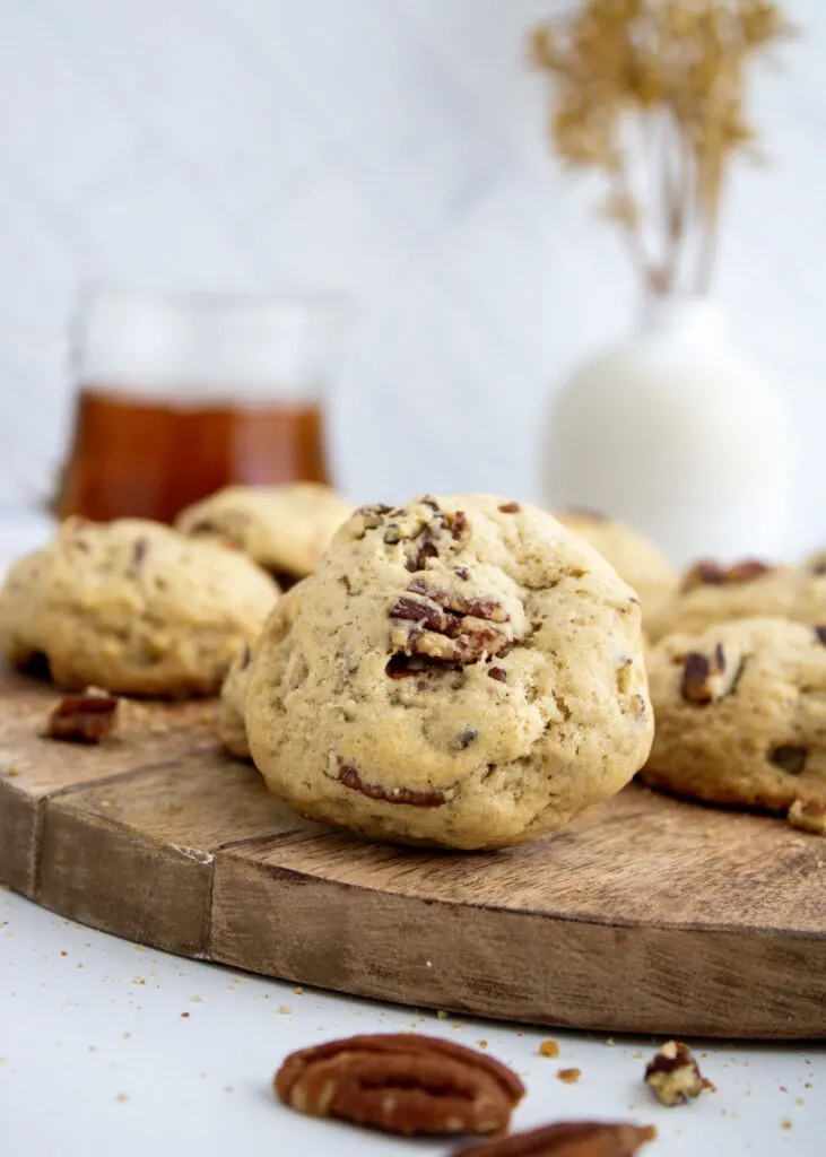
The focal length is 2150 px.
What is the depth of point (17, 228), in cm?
72.9
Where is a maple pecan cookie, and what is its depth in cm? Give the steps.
Position in the image: (451, 676)
Edges: (246, 707), (638, 647)
Apparent span = sqrt((638 - 246)**2 + (707 - 647)**2) = 397 px
Actual span ~ 7.1 cm
Distance from the camera = focal length * actual span / apparent span = 2150 * 7.1 / 397 = 38.5 cm
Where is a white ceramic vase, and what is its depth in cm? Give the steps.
Position in the image: (676, 440)
Edges: (588, 364), (787, 534)
Apparent span = sqrt((787 - 588)**2 + (534 - 364)**2) = 262 px
Actual span ~ 8.3 cm
Distance from the camera = focal length * actual span / apparent span = 2150 * 8.3 / 262 = 68.1 cm
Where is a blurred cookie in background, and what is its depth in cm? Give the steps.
Position in the image: (272, 524)
Edges: (177, 518), (337, 529)
Apparent span = sqrt((337 - 177)**2 + (529 - 518)**2) = 160 px
Actual span ~ 3.8 cm
Distance from the camera = focal length * actual span / apparent span = 2150 * 3.8 / 160 = 51.1 cm
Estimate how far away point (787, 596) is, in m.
0.462
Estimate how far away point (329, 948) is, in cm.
37.1
